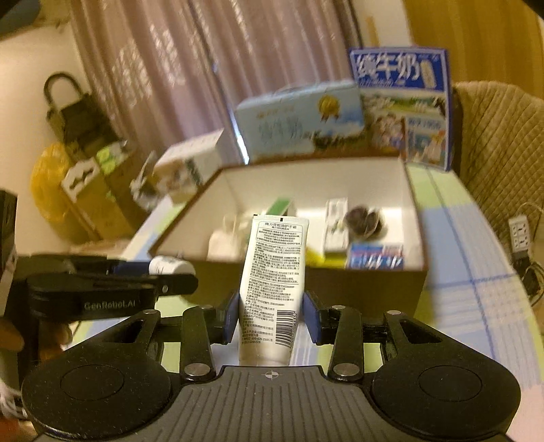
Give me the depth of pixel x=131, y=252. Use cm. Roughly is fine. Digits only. 57
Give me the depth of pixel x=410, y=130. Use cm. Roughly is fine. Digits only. 48
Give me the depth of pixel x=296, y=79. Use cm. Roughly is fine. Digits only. 126
